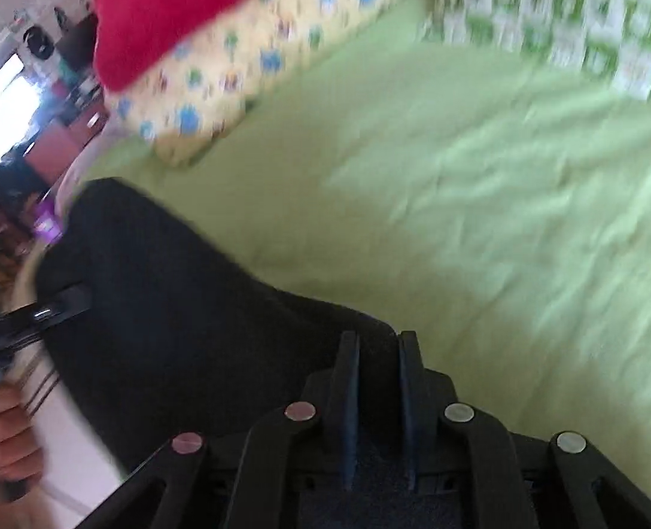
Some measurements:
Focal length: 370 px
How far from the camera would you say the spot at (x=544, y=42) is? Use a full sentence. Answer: The spot at (x=544, y=42) has a depth from the camera of 273 mm.
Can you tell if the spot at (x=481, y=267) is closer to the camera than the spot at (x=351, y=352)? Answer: no
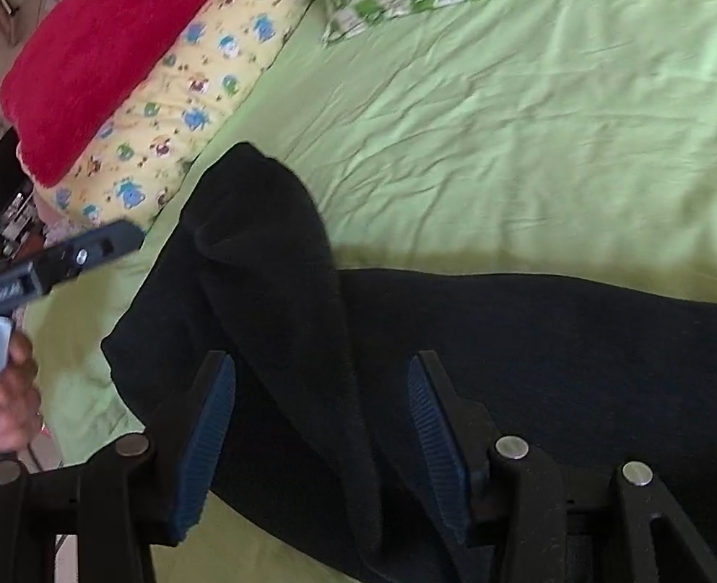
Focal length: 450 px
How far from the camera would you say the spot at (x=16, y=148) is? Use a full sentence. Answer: The spot at (x=16, y=148) has a depth from the camera of 2007 mm.
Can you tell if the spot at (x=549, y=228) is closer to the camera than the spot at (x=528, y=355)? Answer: no
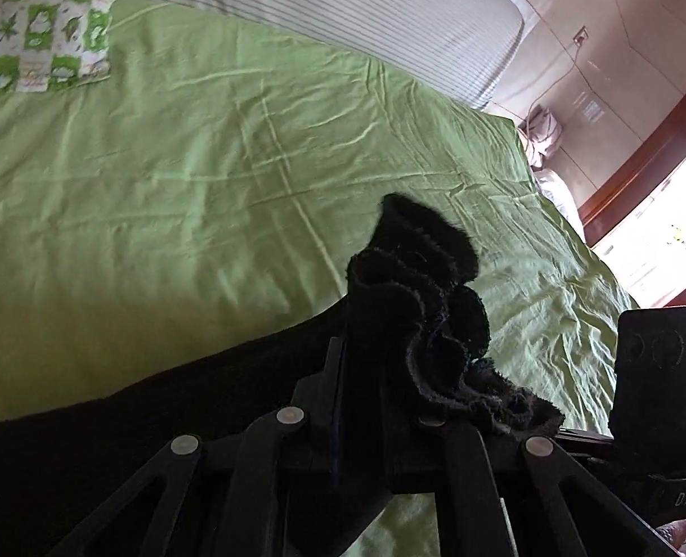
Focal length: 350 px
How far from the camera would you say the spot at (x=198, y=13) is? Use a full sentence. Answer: The spot at (x=198, y=13) has a depth from the camera of 286 mm.
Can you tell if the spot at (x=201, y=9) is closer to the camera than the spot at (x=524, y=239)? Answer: yes
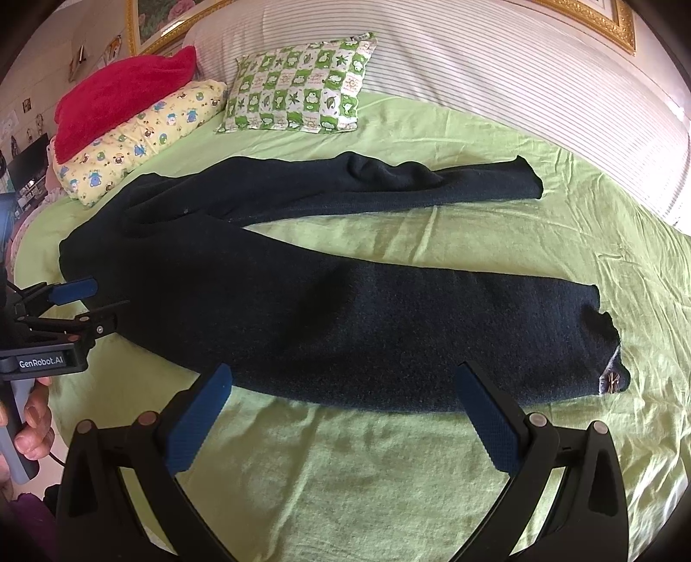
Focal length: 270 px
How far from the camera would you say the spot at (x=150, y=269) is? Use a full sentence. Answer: The spot at (x=150, y=269) has a depth from the camera of 206 mm.
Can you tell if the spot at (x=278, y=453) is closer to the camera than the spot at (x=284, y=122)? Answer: yes
